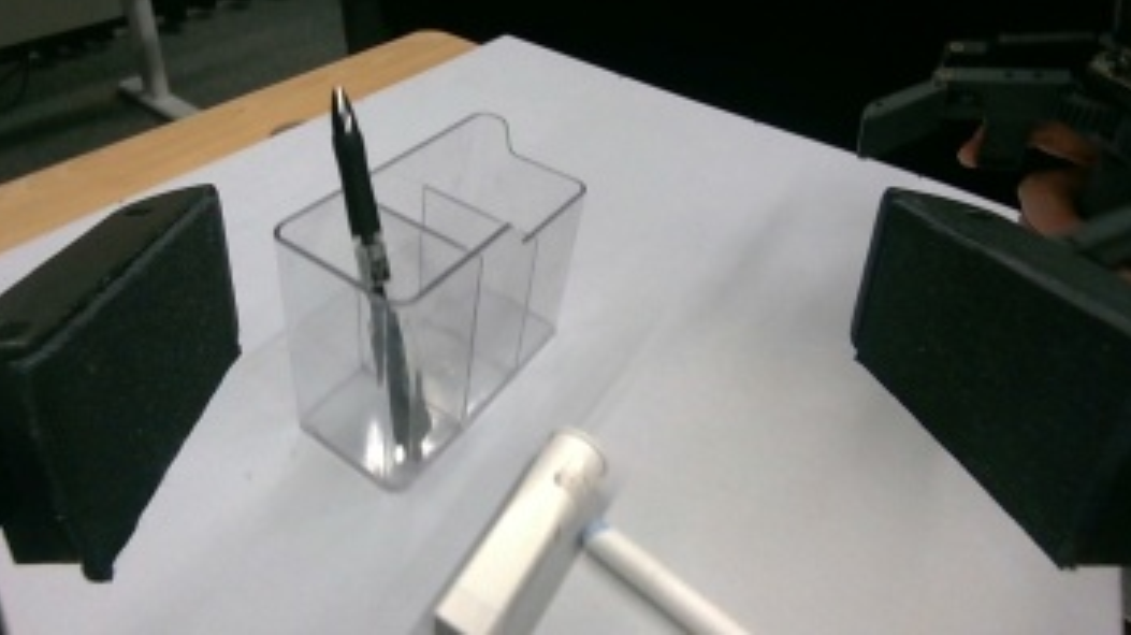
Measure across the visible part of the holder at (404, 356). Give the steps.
Actual span ~ 14.8 cm
Edge pixels: (296, 406), (530, 161)
Span in pixels = sqrt((530 - 296)**2 + (406 - 161)**2) = 339 px
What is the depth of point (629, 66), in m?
1.055
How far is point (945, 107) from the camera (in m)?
0.302
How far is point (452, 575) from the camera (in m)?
0.252
